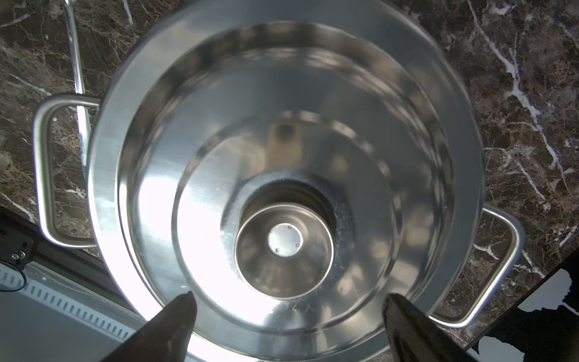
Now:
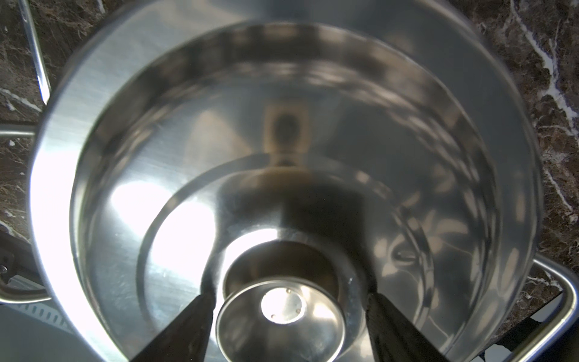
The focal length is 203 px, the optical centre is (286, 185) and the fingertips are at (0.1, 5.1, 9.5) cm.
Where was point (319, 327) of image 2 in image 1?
[313, 250]
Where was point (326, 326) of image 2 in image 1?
[318, 248]
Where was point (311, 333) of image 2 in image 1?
[307, 258]
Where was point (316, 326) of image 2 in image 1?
[311, 250]
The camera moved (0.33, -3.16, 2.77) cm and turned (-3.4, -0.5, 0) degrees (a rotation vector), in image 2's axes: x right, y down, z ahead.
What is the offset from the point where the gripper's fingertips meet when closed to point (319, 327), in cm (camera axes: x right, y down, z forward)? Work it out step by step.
Same point in image 1: (313, 250)
Lens distortion: small
With the camera's turn undone = (313, 250) rotated by (3.4, 0.5, 0) degrees = (314, 237)
Parallax in y = 237 - 327 = -90 px
Pixels from centre = 237 - 185 = 52 px
Depth = (focal length * move down - pixels from centre * move ahead) / parallax = (203 * (-3.16) - 52 * 2.77) / (-90) = (-641.48 - 144.04) / (-90) = -785.52 / (-90) = 8.7 cm
Right of the camera ~ 1.4 cm
Down from the camera ~ 5.7 cm
From the fingertips = (right, down, depth) - fingertips = (1.4, 5.7, 8.7) - (0.1, 5.1, 9.5) = (1.3, 0.6, -0.8) cm
Between the fingers? yes
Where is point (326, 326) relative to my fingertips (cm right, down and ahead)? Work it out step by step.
Same point in image 1: (318, 248)
Lens distortion: small
With the camera's turn undone = (318, 248) rotated by (3.4, 0.5, 0) degrees = (319, 235)
Parallax in y = 235 - 326 = -91 px
Pixels from centre = 235 - 185 = 50 px
Depth = (focal length * move down - pixels from centre * move ahead) / parallax = (203 * (-3.16) - 50 * 2.77) / (-91) = (-641.48 - 138.5) / (-91) = -779.98 / (-91) = 8.6 cm
Right of the camera ~ 1.7 cm
Down from the camera ~ 5.5 cm
From the fingertips = (right, down, depth) - fingertips = (1.7, 5.5, 8.6) - (0.1, 5.1, 9.5) = (1.6, 0.4, -0.9) cm
Between the fingers? yes
